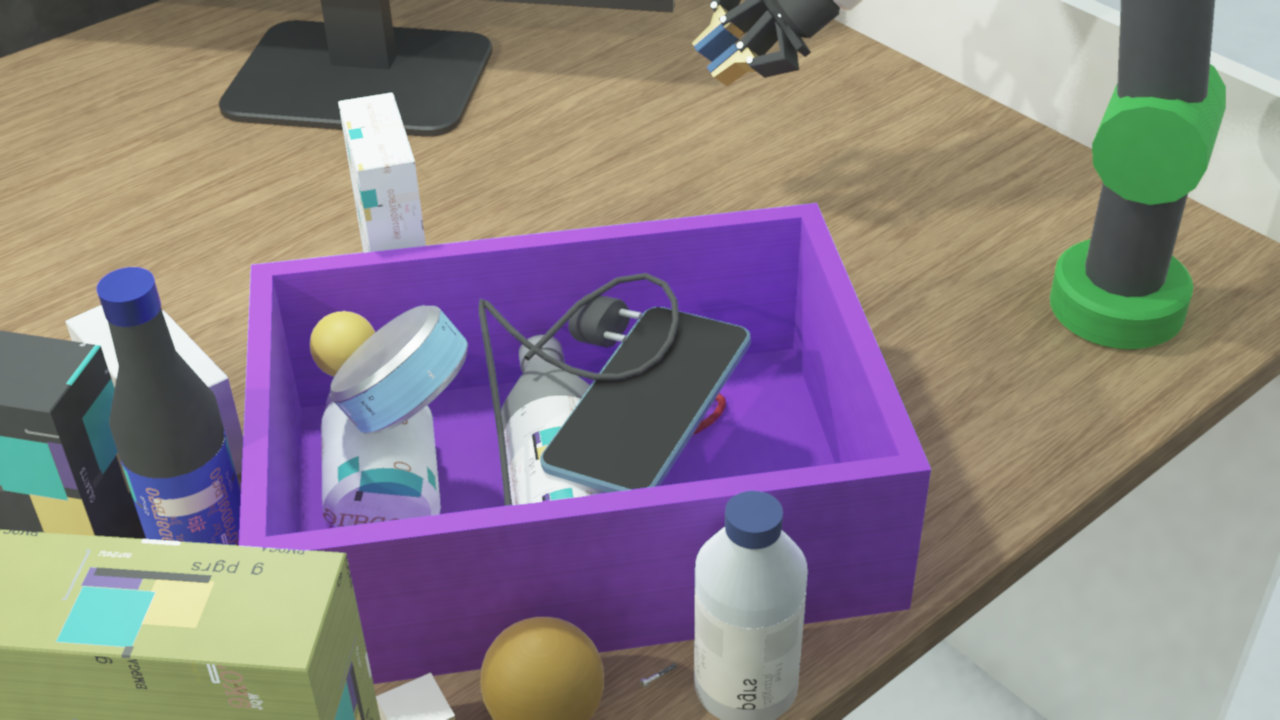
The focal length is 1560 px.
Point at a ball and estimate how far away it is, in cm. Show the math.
Position in the image: (542, 672)
Edge pixels: (482, 668), (603, 668)
Size in pixels = 603 - 482 = 121 px
Real size ≈ 6.6 cm
Distance = focal length * real size / size in pixels = 1560 * 6.6 / 121 = 85.1 cm
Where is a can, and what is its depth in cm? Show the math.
Position in the image: (399, 370)
Edge pixels: (347, 416), (451, 324)
Size in pixels = sqrt((451 - 347)^2 + (416 - 324)^2) = 139 px
Real size ≈ 8.2 cm
Distance = focal length * real size / size in pixels = 1560 * 8.2 / 139 = 92.0 cm
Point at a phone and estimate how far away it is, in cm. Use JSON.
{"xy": [646, 405], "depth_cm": 96.1}
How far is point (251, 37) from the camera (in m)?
1.488
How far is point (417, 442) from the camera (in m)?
0.972
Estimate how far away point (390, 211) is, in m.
1.019
